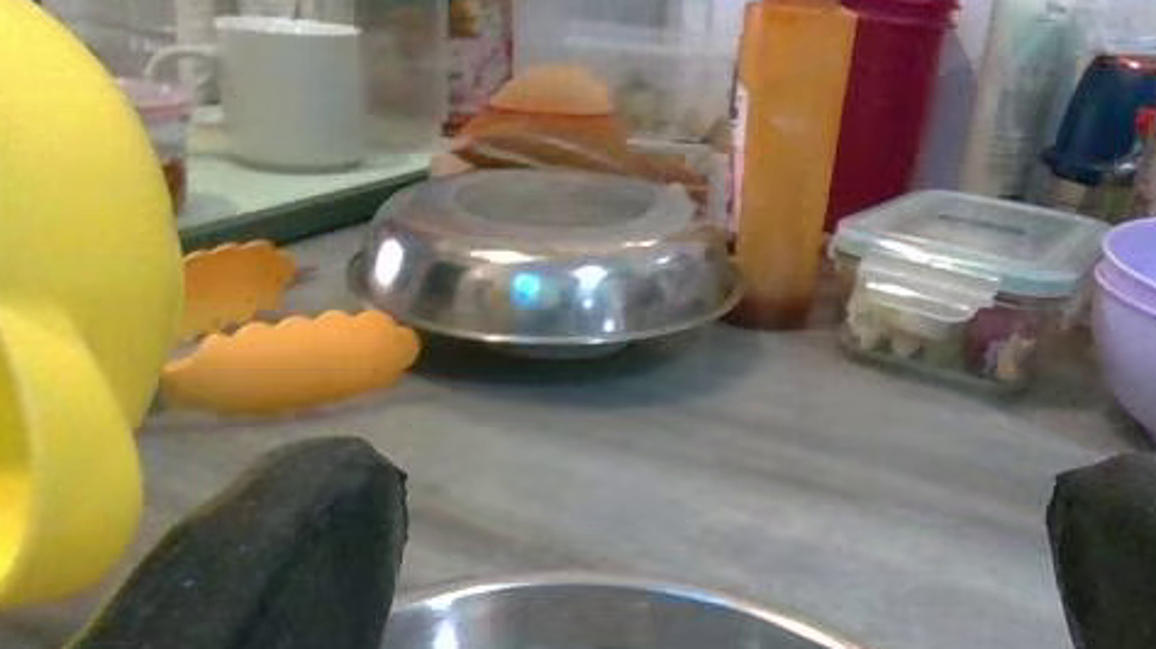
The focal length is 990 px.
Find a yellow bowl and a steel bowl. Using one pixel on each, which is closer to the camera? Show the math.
Yellow bowl: pixel (42, 257), depth ≈ 14.6 cm
Steel bowl: pixel (520, 259), depth ≈ 38.9 cm
Depths: 14.6 < 38.9
Closer: yellow bowl
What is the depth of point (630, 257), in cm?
39.9
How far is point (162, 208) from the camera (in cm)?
17.3
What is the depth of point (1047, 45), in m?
0.59
